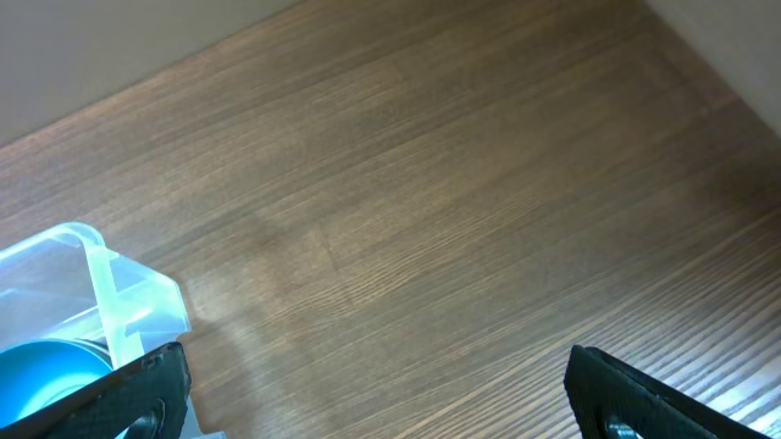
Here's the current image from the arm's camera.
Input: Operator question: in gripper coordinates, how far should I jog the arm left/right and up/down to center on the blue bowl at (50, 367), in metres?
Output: left: 0.302 metres / down: 0.196 metres
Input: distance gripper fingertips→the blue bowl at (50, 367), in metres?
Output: 0.406 metres
